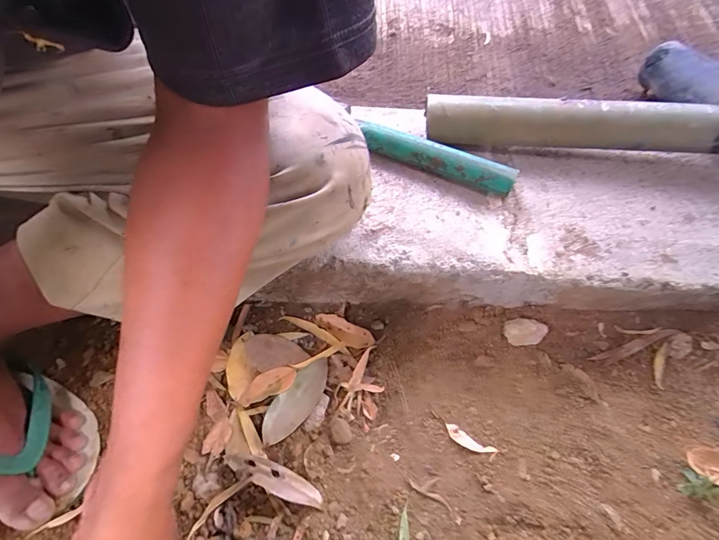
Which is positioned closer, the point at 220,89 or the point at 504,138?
the point at 220,89

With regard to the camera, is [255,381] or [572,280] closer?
[572,280]

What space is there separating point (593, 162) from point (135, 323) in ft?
1.805

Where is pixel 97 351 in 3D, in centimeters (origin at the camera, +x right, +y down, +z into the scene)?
(-30.8, 9.5, 45.0)

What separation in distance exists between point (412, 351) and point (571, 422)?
0.632ft

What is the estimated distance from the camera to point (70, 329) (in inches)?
18.36

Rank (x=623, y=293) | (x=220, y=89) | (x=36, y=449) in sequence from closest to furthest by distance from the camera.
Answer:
1. (x=220, y=89)
2. (x=36, y=449)
3. (x=623, y=293)

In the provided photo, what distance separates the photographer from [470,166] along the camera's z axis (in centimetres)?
43.5

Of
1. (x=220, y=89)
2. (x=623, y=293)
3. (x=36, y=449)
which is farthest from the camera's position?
(x=623, y=293)

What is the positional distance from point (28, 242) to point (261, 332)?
24.4 centimetres

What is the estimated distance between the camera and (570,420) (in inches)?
17.08

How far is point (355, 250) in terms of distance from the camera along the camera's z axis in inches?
16.03

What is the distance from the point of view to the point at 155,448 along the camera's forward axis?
0.738 feet

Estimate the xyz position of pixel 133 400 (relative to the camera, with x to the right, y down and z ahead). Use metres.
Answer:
(-0.137, 0.079, 0.232)

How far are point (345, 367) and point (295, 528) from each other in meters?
0.168

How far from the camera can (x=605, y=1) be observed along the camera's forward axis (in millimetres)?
795

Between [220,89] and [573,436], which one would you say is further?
[573,436]

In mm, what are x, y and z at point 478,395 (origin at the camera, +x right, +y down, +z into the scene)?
(140, 148, 450)

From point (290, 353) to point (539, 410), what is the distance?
29.9 cm

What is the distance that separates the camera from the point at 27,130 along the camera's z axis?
279 millimetres

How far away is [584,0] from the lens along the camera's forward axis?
2.520 feet

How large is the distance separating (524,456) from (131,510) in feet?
1.233

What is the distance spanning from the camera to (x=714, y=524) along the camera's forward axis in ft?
1.274
